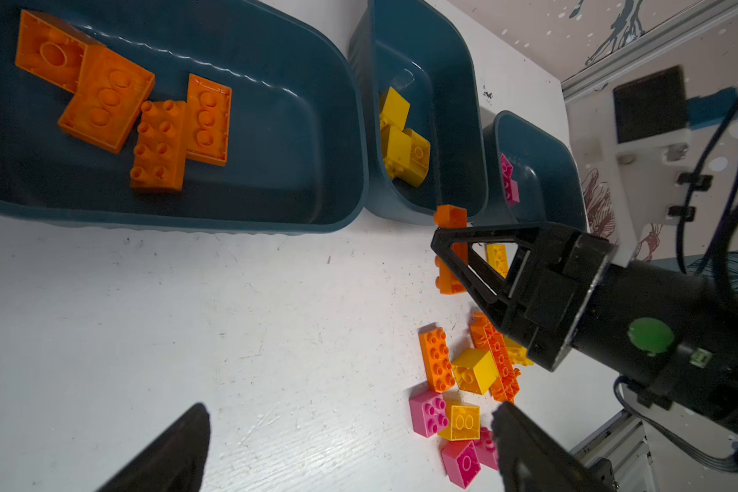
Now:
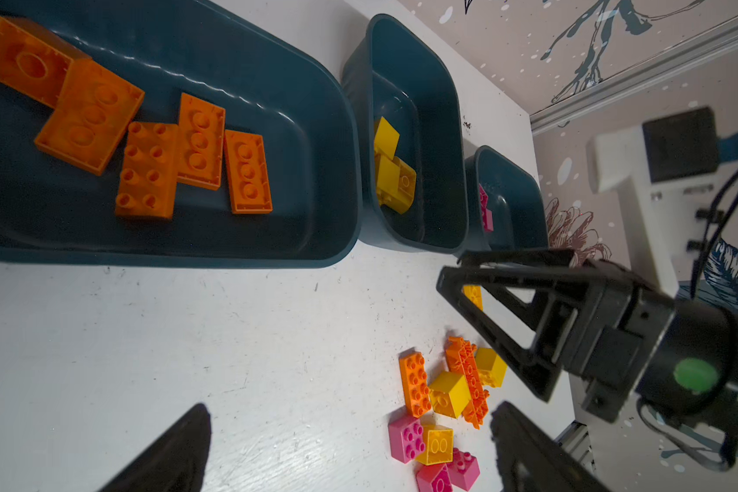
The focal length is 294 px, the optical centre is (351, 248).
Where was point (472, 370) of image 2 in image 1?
[500, 347]
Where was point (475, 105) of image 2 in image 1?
[498, 75]
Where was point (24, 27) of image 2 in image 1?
[45, 19]
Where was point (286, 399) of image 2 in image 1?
[301, 368]
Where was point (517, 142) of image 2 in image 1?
[546, 112]
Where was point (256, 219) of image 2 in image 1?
[265, 191]
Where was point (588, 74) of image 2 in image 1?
[626, 27]
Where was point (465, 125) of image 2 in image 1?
[485, 94]
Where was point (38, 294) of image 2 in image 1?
[68, 262]
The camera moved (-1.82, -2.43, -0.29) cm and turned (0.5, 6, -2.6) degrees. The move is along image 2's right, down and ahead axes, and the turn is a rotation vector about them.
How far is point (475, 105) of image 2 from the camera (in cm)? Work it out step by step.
In image 1: (498, 75)
Lens distortion: small, but non-square pixels can throw off triangulation
Estimated depth ≈ 58.1 cm
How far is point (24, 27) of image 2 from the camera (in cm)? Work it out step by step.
In image 1: (45, 19)
Lens distortion: small, but non-square pixels can throw off triangulation
Estimated depth ≈ 16.9 cm
